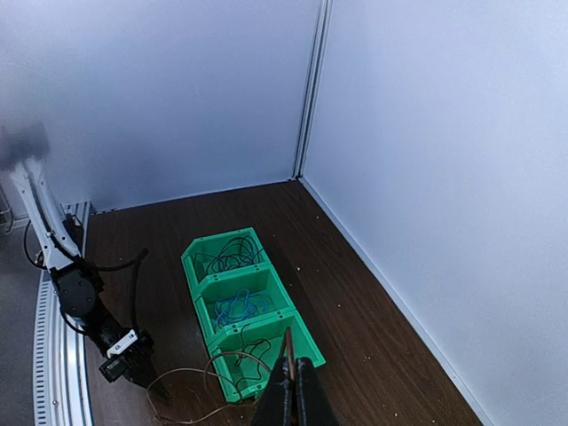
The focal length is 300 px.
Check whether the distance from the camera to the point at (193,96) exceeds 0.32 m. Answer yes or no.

Yes

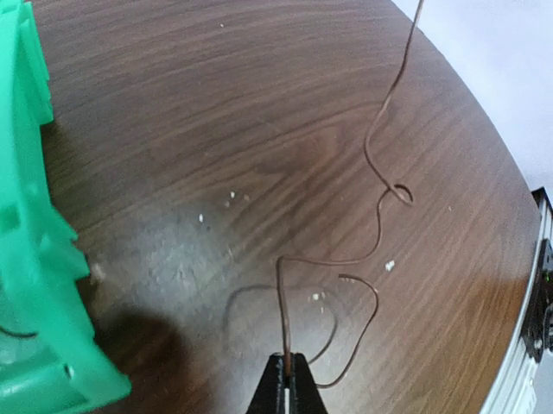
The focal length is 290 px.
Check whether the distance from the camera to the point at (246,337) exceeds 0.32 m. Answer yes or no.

No

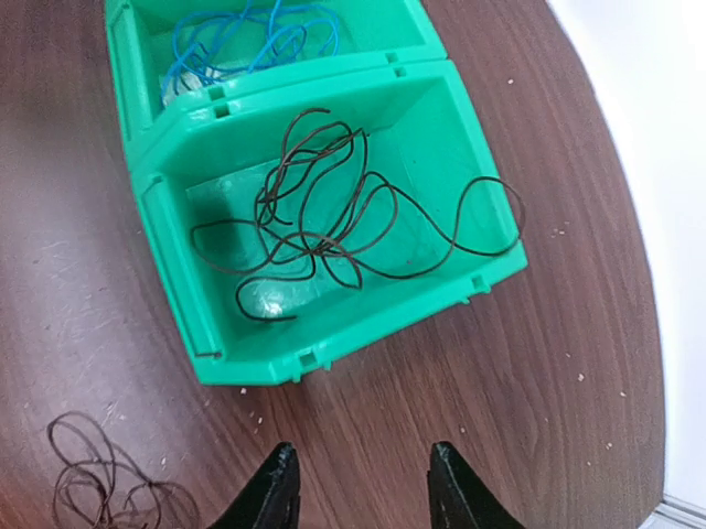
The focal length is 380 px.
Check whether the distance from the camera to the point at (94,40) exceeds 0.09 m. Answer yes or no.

Yes

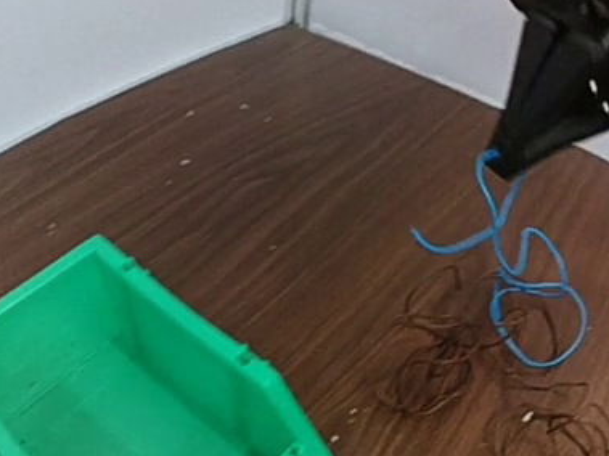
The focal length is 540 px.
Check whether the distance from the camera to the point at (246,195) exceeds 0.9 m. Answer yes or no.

No

